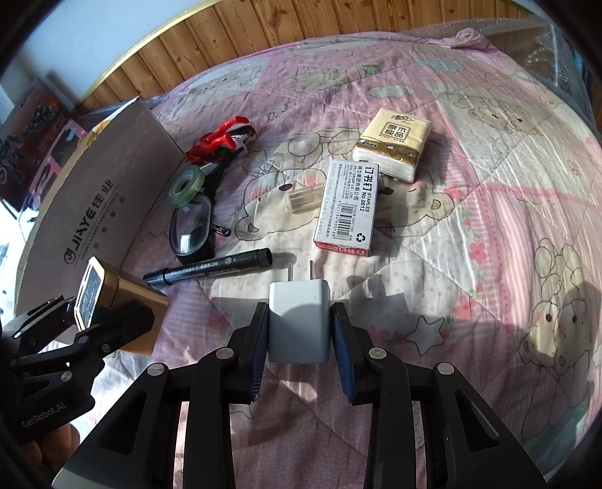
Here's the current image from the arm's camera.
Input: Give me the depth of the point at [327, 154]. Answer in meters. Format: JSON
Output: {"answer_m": 0.209}
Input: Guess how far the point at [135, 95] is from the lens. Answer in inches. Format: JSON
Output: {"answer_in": 19.7}
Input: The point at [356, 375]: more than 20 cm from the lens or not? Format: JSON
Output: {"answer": false}
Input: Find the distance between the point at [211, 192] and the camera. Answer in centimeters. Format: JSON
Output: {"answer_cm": 22.3}
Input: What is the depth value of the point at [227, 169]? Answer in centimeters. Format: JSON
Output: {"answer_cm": 24.2}
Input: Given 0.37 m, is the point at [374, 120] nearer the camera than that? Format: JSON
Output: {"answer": true}
